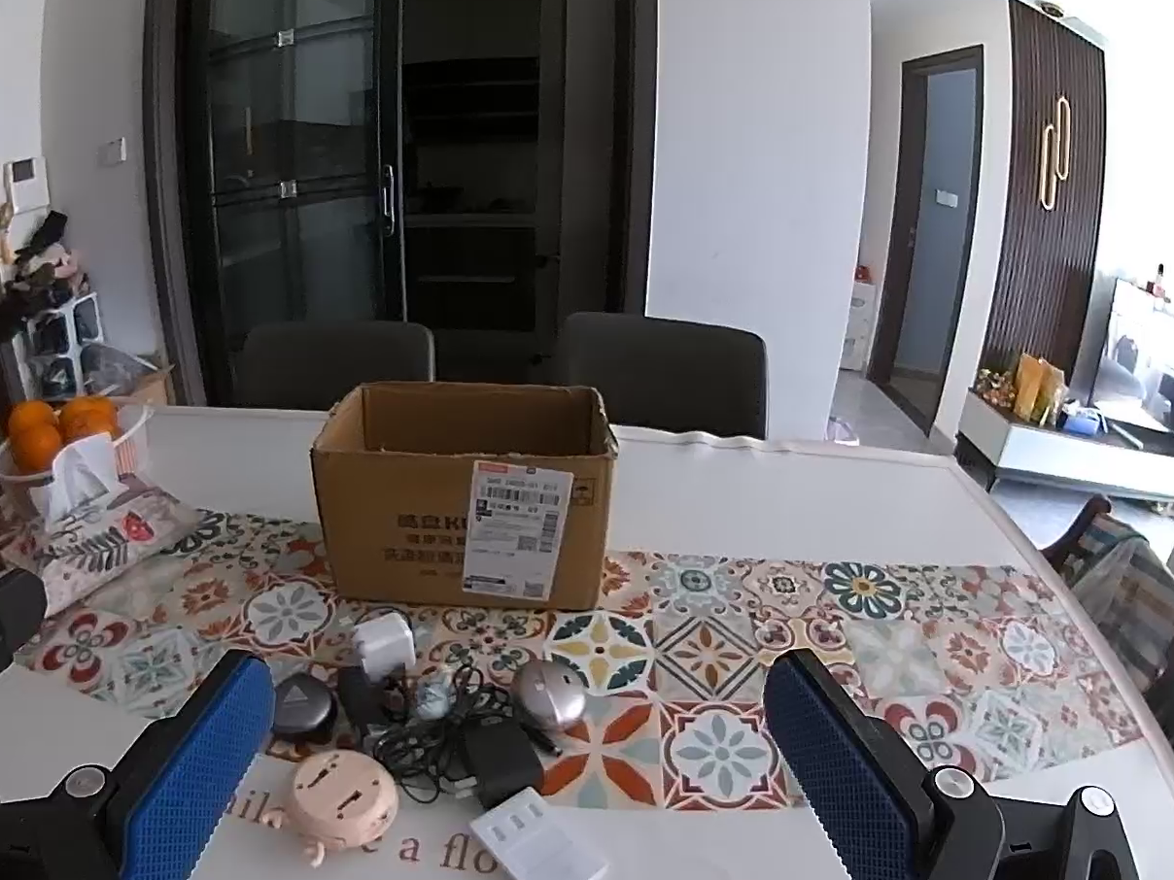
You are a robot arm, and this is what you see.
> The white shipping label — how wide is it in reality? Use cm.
about 7.5 cm
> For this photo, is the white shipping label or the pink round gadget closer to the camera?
the pink round gadget
